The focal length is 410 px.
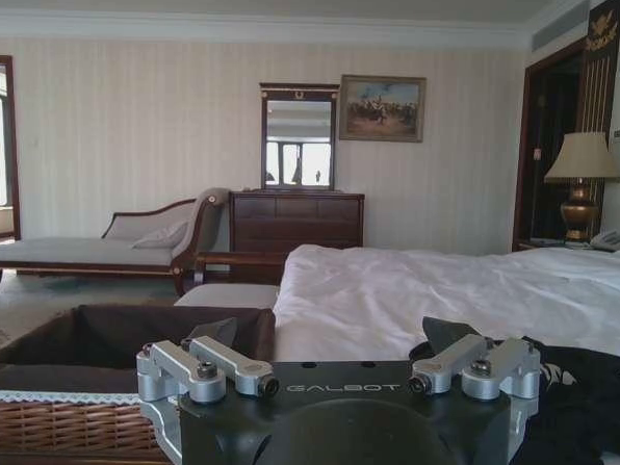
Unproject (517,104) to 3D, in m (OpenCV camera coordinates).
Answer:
(1.951, -1.203, 3.846)

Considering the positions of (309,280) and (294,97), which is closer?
(309,280)

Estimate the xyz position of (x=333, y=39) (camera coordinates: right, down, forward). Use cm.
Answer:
(21.3, -176.7, 373.8)

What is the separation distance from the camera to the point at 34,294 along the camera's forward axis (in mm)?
3157

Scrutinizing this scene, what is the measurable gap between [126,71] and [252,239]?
1.95 meters

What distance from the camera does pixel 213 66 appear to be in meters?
3.73

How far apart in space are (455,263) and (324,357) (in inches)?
47.60

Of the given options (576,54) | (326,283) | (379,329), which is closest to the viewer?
(379,329)

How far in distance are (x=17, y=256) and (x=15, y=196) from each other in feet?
3.09

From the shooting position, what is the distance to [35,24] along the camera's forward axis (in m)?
3.65

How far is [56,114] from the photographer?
3732 mm

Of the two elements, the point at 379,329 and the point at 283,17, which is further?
the point at 283,17

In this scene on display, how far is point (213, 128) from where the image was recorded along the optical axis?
378.8 centimetres

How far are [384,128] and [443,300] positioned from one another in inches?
116.59

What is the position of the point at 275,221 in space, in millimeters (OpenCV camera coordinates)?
(-292, -95, 3444)

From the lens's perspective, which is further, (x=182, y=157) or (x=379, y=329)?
(x=182, y=157)

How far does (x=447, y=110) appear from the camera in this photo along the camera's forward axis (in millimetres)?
3838

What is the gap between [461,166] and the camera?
389.3cm

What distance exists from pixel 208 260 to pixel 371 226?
2214 mm

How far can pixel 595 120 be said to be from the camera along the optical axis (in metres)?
2.85

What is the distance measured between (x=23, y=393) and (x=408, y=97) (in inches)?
149.58

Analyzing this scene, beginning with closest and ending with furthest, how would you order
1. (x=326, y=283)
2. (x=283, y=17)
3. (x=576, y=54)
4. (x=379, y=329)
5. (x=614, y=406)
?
(x=614, y=406), (x=379, y=329), (x=326, y=283), (x=576, y=54), (x=283, y=17)

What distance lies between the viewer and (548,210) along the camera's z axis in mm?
3764
